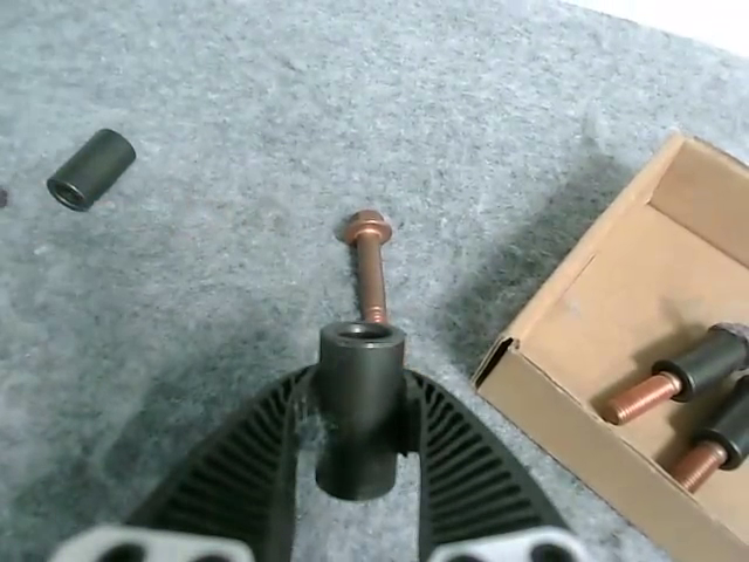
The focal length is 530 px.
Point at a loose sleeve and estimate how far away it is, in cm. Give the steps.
Pixel: (90, 169)
Opposite edges: (59, 202), (126, 139)
Apparent size = sqrt((126 - 59)^2 + (202 - 139)^2) = 92 px
True size ≈ 3.7 cm
Distance from the camera = focal length * true size / apparent size = 530 * 3.7 / 92 = 21.3 cm
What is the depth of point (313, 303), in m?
0.204
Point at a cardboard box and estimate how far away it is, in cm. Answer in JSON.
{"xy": [550, 351], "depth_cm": 20.8}
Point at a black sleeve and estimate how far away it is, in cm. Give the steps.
Pixel: (361, 356)
Opposite edges: (317, 412), (405, 412)
Apparent size = 405 - 317 = 88 px
True size ≈ 2.0 cm
Distance from the camera = focal length * true size / apparent size = 530 * 2.0 / 88 = 12.0 cm
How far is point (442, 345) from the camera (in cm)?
20.3
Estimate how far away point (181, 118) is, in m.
0.251
